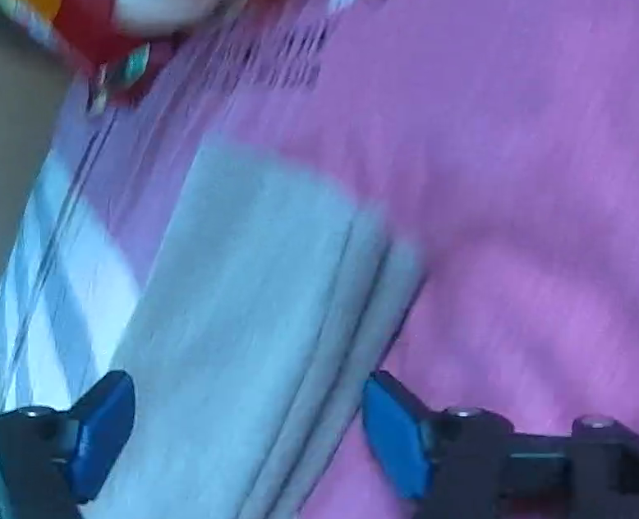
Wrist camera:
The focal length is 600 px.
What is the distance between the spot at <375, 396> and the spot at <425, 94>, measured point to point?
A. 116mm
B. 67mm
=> A
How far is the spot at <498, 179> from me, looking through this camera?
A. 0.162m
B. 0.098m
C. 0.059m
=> A
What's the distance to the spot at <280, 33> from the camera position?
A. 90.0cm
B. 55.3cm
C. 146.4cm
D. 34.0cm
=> D
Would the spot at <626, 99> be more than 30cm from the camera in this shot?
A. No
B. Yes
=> A
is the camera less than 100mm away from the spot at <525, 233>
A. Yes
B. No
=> B
